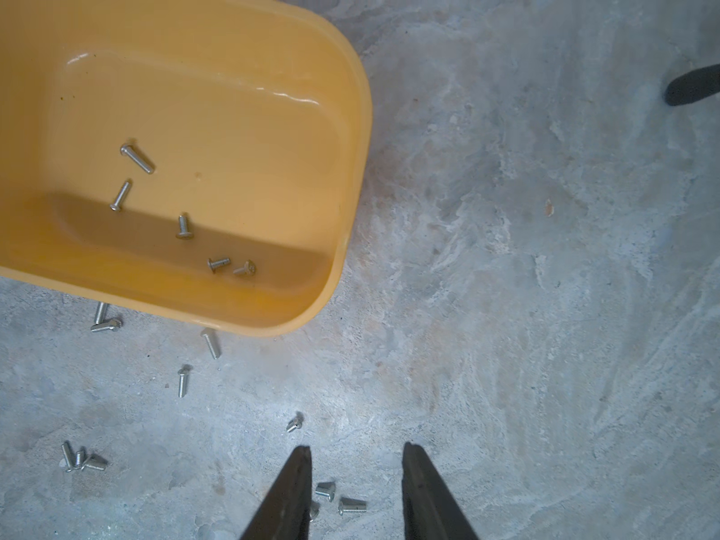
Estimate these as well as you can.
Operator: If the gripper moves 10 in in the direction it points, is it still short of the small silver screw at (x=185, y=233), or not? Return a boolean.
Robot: False
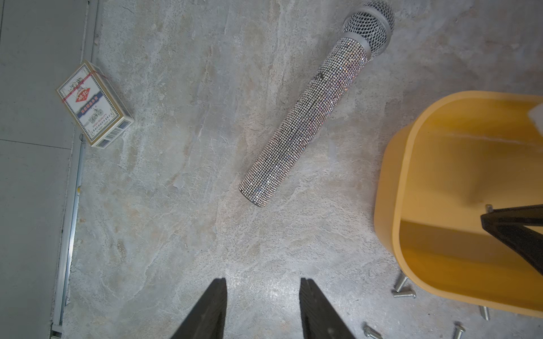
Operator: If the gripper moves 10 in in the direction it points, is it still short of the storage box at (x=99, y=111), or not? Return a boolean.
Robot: False
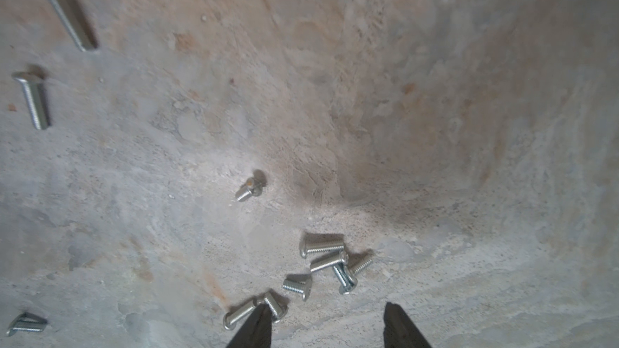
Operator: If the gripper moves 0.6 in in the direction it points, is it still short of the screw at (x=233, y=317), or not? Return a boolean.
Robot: True
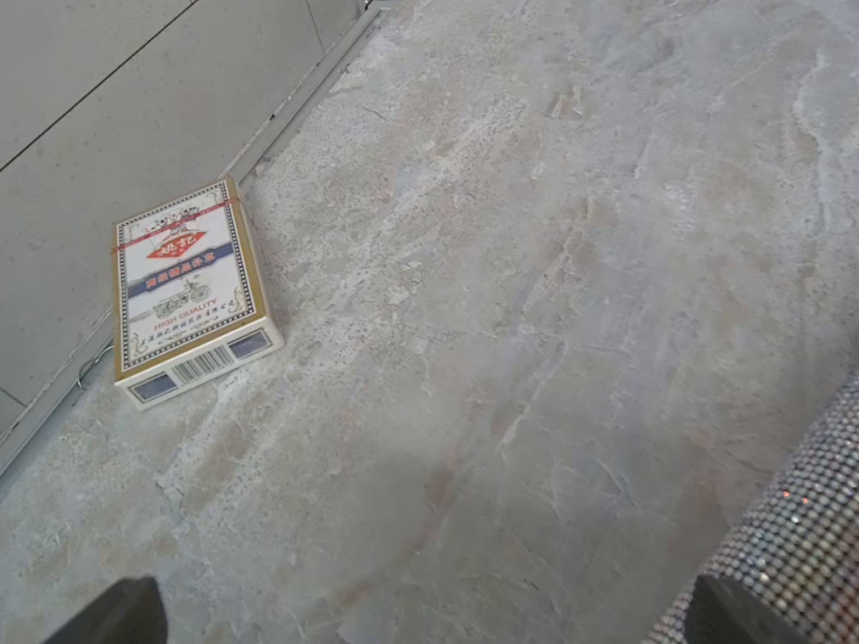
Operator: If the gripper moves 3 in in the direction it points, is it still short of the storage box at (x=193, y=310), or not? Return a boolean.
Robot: True
